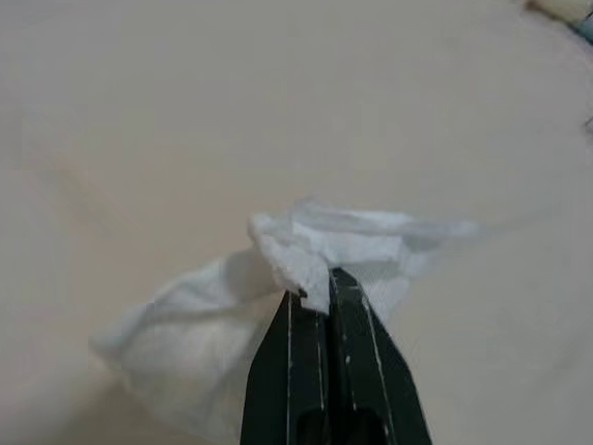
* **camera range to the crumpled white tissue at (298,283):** 8.8 cm
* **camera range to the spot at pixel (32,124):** 27.2 cm
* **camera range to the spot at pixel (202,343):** 12.0 cm
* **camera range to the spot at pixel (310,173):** 29.3 cm
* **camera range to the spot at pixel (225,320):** 12.2 cm
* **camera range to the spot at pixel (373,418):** 6.6 cm
